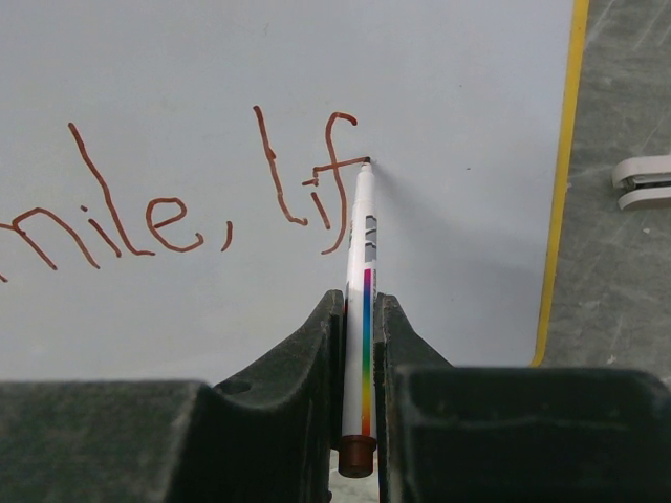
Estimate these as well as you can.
How far back from the lens is the point at (631, 180)?
=> Roughly 351 mm.
The point at (196, 192) or the point at (351, 307): which one is nearer the camera?
=> It looks like the point at (351, 307) is nearer.
Give me the depth of the point at (419, 341).
=> 102 mm, roughly.
i need the depth for the point at (241, 124)
=> It's roughly 193 mm from the lens.
